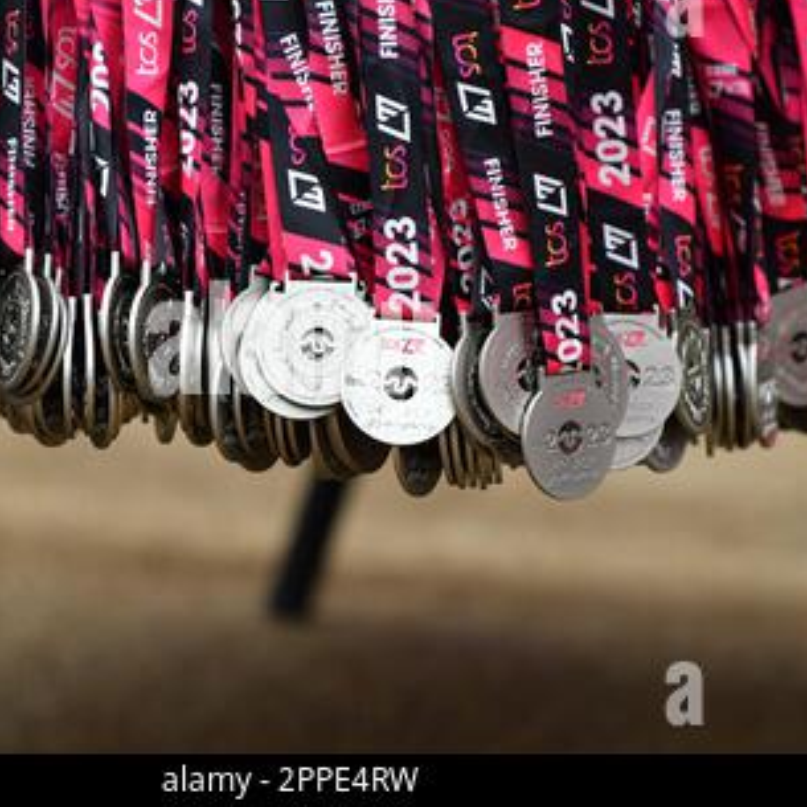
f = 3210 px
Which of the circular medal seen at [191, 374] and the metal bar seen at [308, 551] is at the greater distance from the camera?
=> metal bar
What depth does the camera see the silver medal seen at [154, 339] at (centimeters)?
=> 155.0
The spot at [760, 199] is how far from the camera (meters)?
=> 1.658
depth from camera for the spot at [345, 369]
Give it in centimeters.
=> 151.0
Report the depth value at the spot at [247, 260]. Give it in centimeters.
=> 155.9
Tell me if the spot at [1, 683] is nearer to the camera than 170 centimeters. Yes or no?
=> no
